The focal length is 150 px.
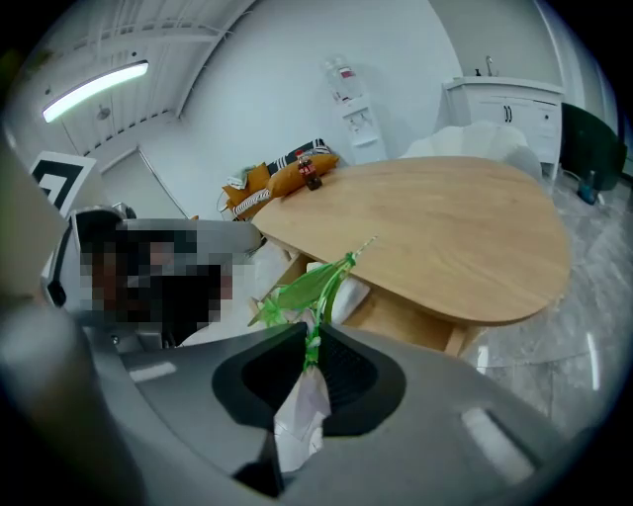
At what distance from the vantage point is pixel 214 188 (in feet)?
8.418

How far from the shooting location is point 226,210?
8.456 ft

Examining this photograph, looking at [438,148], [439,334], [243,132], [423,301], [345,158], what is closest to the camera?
[423,301]

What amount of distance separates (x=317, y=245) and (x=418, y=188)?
9.83 inches

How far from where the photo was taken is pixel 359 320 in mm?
245

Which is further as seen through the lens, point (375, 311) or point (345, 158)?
point (345, 158)

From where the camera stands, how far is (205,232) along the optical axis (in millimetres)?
79

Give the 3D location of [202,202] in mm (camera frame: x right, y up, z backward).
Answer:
(-2156, 934, -2441)

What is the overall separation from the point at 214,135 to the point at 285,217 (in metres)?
2.880

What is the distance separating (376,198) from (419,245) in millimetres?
177

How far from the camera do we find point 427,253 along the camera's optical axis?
6.37 inches

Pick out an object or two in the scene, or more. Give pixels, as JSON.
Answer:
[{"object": "green artificial leaf sprig", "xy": [309, 283]}]

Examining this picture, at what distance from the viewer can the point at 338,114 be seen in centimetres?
104.3

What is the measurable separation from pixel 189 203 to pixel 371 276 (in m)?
3.305

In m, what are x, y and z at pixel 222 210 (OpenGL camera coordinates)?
(-1.701, 0.749, -2.487)

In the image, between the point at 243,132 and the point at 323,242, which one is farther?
the point at 243,132

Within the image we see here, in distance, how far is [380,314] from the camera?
23.5cm

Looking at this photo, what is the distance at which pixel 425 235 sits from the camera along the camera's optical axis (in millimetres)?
181
